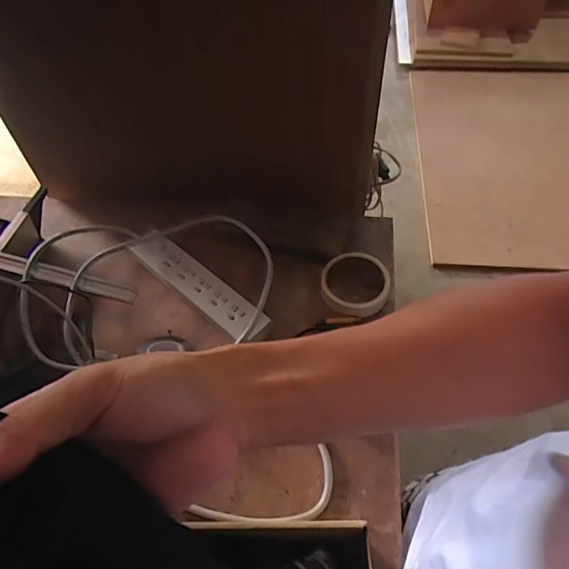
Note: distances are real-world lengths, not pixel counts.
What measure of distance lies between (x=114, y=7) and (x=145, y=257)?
32.4 centimetres

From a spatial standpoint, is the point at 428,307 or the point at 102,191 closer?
the point at 428,307

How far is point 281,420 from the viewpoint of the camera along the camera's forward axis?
10.46 inches

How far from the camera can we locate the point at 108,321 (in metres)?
0.626

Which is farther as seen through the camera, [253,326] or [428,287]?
[428,287]

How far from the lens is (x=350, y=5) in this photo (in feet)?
1.854

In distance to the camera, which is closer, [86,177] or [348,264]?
[348,264]

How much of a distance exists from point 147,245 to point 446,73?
2.399 metres

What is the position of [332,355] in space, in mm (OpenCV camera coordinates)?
(28, 41, 279)

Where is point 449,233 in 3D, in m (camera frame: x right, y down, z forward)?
(0.645, -0.199, 1.879)

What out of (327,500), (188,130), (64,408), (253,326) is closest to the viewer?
(64,408)

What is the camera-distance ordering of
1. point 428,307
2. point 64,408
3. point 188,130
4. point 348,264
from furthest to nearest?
point 188,130, point 348,264, point 428,307, point 64,408

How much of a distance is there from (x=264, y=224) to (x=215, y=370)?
44.6 centimetres

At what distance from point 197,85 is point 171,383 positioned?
58.9 centimetres

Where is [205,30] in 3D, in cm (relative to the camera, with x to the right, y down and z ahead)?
(-10.3, -33.1, 62.7)

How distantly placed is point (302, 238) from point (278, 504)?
1.119 feet

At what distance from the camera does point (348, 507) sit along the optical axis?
19.46 inches

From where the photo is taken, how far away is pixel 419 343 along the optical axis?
0.292 m

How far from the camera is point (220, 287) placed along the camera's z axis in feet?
2.067

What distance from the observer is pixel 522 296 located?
11.86 inches

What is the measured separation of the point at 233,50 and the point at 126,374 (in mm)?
556

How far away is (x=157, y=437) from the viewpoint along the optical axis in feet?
0.743

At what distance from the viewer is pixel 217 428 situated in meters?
0.244
